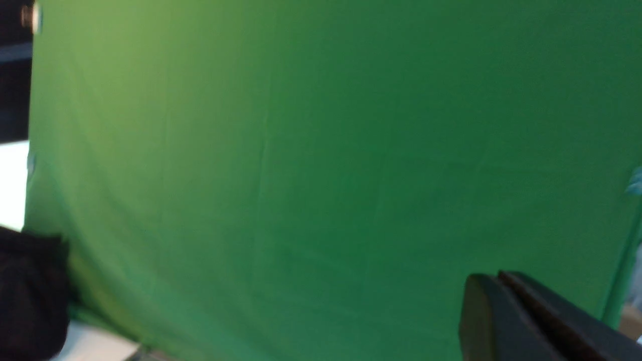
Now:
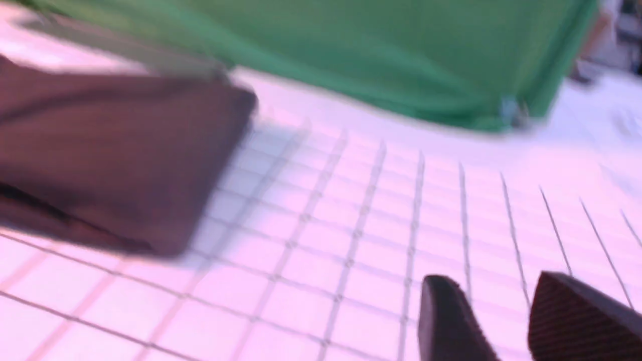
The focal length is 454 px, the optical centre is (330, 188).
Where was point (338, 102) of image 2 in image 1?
out of view
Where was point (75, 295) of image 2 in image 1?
out of view
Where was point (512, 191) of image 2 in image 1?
out of view
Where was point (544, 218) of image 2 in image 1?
out of view
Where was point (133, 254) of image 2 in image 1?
out of view
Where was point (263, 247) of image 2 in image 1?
out of view
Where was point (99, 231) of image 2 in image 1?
out of view
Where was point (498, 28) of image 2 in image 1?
out of view
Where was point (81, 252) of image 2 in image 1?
out of view
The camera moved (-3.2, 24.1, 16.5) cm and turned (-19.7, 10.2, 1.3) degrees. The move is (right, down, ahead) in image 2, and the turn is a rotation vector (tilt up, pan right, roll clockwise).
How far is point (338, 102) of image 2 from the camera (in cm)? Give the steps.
In image 1: out of view, so can't triangulate
Depth ≈ 57.0 cm
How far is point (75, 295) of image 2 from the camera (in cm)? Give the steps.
In image 1: out of view, so can't triangulate
Depth ≈ 25.7 cm
